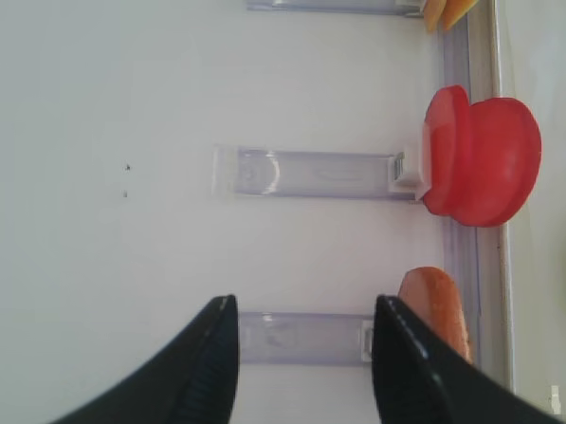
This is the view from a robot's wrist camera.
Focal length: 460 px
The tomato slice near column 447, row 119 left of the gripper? no
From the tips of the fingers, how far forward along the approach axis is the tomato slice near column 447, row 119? 16.9 cm
